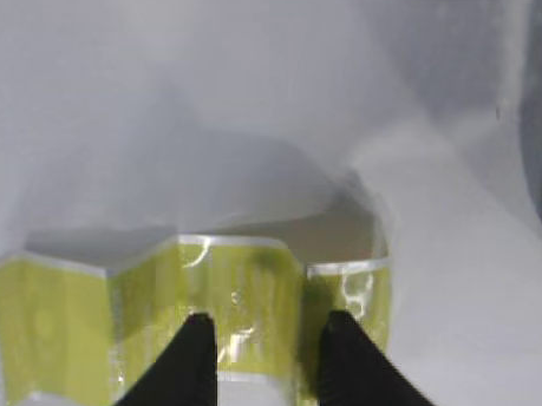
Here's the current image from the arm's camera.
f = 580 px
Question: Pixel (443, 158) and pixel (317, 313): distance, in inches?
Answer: 2.2

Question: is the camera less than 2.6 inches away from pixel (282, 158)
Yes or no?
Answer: no

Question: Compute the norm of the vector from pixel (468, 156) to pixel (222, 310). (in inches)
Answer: 2.9

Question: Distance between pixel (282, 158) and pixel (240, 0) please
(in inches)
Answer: 1.4

